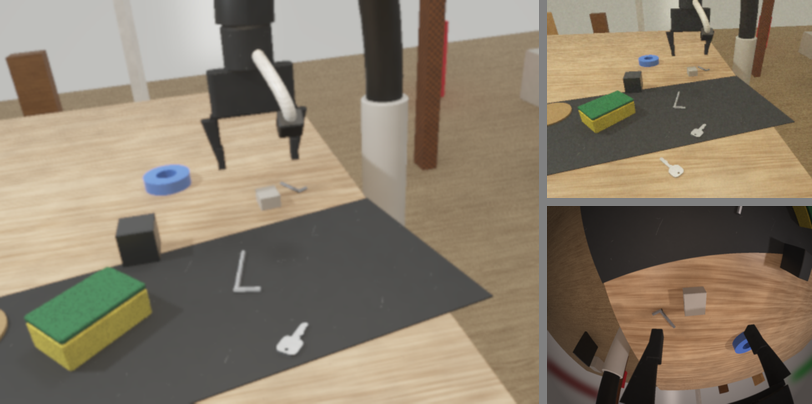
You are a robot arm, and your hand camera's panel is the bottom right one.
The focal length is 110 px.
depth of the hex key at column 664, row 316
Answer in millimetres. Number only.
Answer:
160
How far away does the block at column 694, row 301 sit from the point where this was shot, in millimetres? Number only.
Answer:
129
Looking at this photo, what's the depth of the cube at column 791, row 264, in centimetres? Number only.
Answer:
9.0
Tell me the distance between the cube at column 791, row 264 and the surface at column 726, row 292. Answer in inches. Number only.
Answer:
4.7
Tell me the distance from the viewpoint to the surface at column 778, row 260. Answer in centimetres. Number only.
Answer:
11.2
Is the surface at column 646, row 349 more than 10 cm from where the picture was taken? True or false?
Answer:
False
